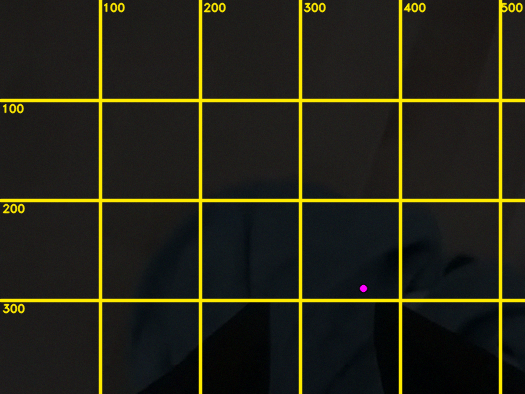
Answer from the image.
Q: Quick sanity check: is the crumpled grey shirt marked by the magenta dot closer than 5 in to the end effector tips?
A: Yes.
